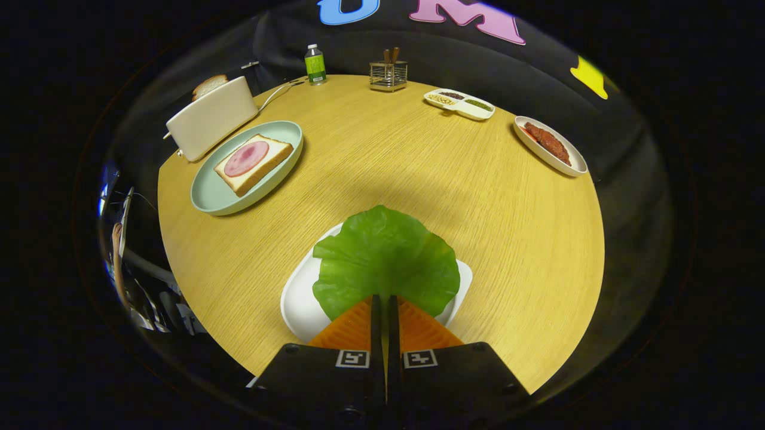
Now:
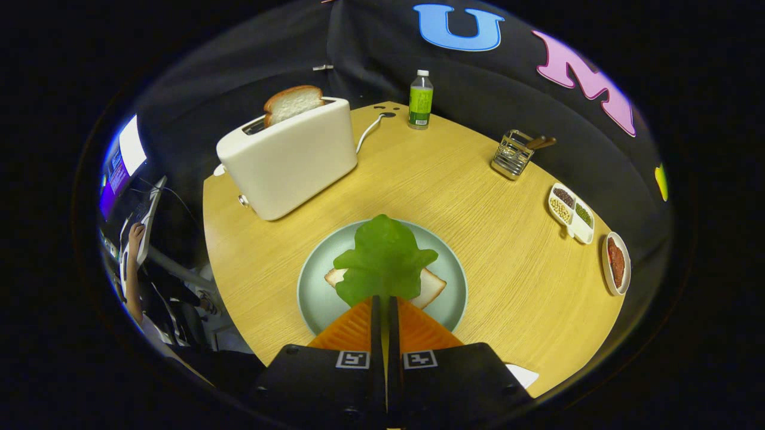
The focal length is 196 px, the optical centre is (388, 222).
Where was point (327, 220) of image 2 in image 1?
hidden
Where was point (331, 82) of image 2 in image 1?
[258, 74]
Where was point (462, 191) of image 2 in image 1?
[336, 107]
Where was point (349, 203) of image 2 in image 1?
hidden
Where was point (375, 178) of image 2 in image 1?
[271, 119]
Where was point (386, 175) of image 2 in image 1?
[280, 115]
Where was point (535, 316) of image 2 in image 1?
[408, 169]
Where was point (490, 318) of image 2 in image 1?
[346, 173]
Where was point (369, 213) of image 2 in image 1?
hidden
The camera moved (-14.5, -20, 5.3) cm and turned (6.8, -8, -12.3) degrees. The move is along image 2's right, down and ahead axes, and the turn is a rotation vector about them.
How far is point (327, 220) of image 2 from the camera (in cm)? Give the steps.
Same point in image 1: hidden, so can't triangulate
Estimated depth: about 31.0 cm
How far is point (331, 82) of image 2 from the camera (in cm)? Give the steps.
Same point in image 1: (258, 74)
Lens distortion: too large to triangulate
Estimated depth: about 76.0 cm
